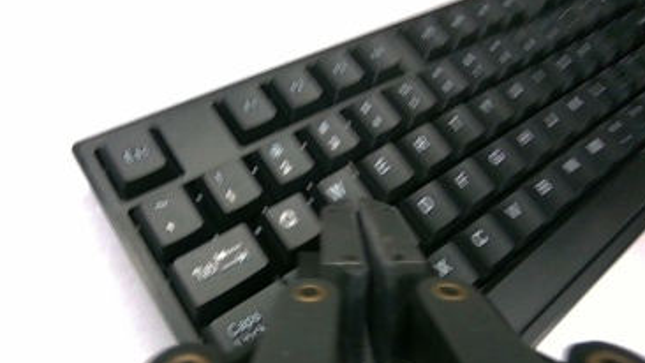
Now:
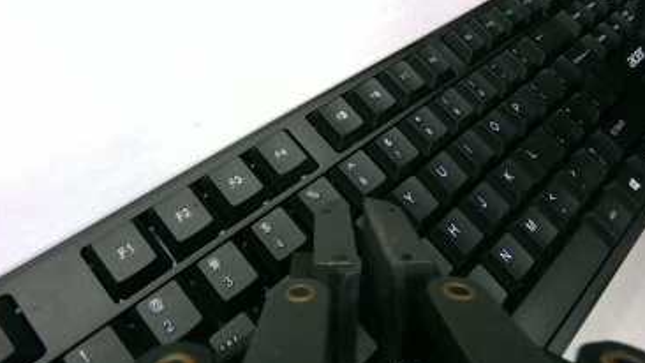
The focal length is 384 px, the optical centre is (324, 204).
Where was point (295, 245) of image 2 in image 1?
[390, 125]
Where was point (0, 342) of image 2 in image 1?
[154, 156]
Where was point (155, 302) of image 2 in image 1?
[275, 148]
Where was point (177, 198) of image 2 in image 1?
[292, 73]
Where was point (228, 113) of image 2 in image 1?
[321, 32]
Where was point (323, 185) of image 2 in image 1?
[413, 84]
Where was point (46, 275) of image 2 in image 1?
[186, 117]
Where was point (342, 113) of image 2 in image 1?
[430, 31]
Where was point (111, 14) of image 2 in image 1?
out of view
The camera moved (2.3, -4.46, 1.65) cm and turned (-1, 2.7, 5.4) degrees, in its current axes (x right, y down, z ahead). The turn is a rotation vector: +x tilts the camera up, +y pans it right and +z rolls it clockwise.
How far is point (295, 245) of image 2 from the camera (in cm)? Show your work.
Match in image 1: (390, 125)
Lens distortion: small
Corrected for the turn = (390, 125) rotated by (1, -2.7, -5.4) degrees = (364, 114)
Parallax in y = 114 − 245 = -131 px
Pixels from centre = 114 − 204 = -90 px
Depth = (focal length × move down − pixels from centre × move ahead) / parallax = (384 × (-4.46) − (-90) × 1.65) / (-131) = (-1712.64 − (-148.5)) / (-131) = -1564.14 / (-131) = 11.9 cm
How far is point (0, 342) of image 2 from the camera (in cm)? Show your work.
Match in image 1: (154, 156)
Lens distortion: small
Corrected for the turn = (154, 156) rotated by (1, -2.7, -5.4) degrees = (127, 166)
Parallax in y = 166 − 342 = -176 px
Pixels from centre = 166 − 204 = -38 px
Depth = (focal length × move down − pixels from centre × move ahead) / parallax = (384 × (-4.46) − (-38) × 1.65) / (-176) = (-1712.64 − (-62.7)) / (-176) = -1649.94 / (-176) = 9.4 cm
